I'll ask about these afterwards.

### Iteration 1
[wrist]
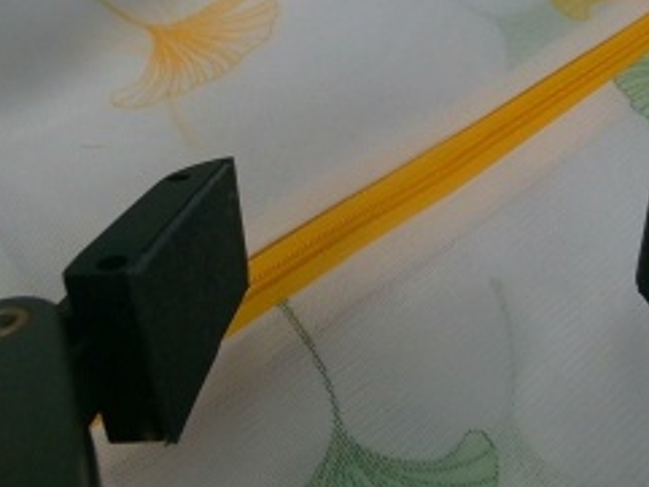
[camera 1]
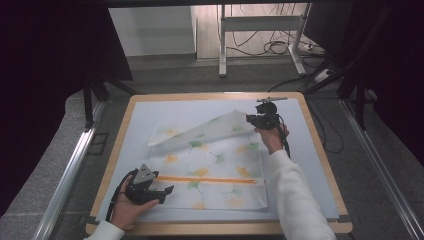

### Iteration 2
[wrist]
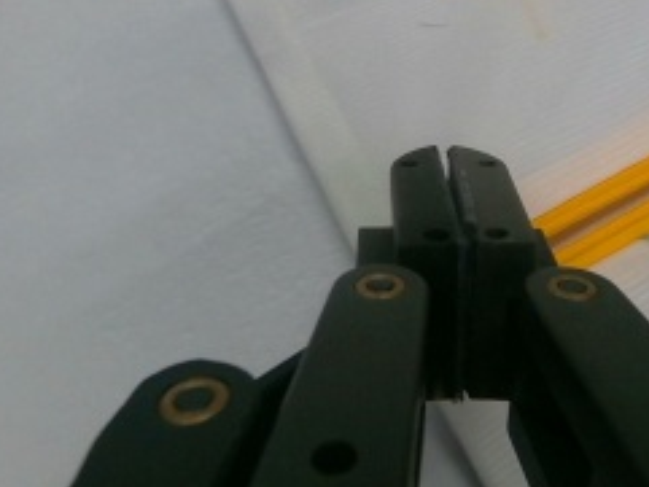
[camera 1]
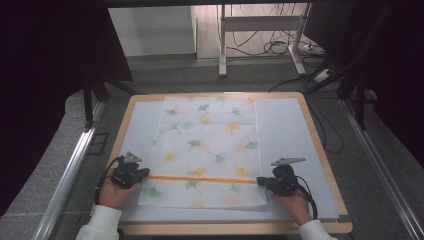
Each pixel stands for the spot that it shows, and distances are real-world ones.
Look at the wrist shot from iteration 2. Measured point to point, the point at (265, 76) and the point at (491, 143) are 5.3cm apart.
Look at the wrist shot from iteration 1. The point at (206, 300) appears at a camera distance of 9.2cm.
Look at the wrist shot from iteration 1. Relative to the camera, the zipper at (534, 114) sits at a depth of 14.6cm.
